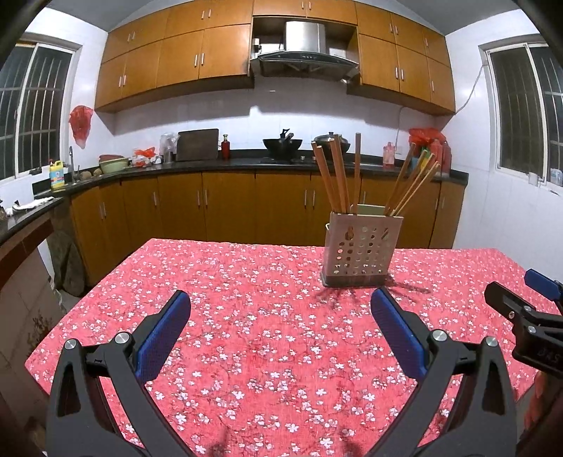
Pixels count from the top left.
In the real scene, the point at 215,53 and the point at 287,198 are separated by 4.4 feet, point to point.
From the look of it, the point at 215,53 is 4.1 feet from the camera.
The 3D distance between the point at 288,110 and the point at 303,317 comes to 6.2 feet.
Checking the point at 303,317 against the point at 457,162, the one with less depth is the point at 303,317.
